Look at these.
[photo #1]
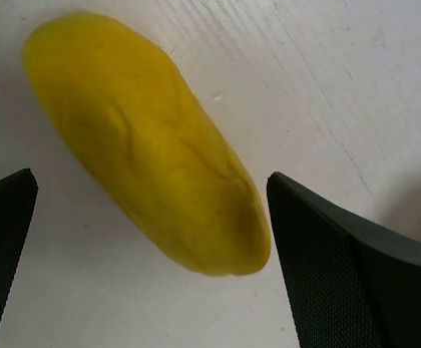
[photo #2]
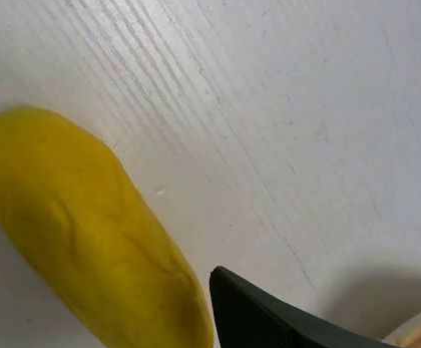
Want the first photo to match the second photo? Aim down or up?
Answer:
up
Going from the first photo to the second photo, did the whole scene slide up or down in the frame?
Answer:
down
